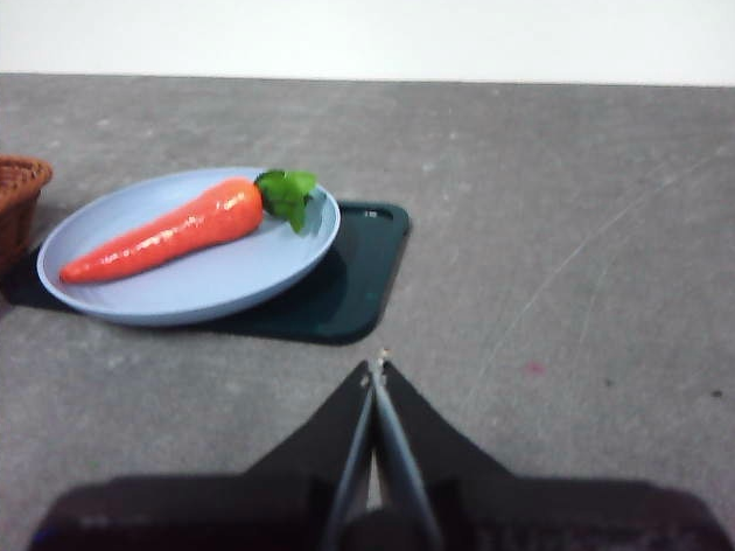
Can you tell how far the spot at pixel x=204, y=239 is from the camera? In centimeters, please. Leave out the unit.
37.6
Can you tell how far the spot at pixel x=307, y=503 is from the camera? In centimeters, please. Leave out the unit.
5.6
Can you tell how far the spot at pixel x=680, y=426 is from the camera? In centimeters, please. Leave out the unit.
25.5
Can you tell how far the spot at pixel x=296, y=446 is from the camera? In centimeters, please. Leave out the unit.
8.8
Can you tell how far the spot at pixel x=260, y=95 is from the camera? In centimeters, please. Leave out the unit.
71.4
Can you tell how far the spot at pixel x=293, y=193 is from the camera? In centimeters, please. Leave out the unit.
38.6
